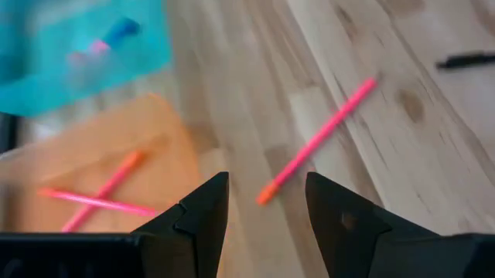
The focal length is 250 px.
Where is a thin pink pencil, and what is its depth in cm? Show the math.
Pixel: (268, 192)
Edges: (258, 203), (375, 79)
Size in the image = sqrt((375 - 258)**2 + (203 - 79)**2) = 170 px
Real size ~ 17.3 cm
Depth = focal length * real size / size in the image = 250 * 17.3 / 170 = 25.4 cm
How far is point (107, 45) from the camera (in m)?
0.368
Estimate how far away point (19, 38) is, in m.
0.392
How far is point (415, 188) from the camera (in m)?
0.222
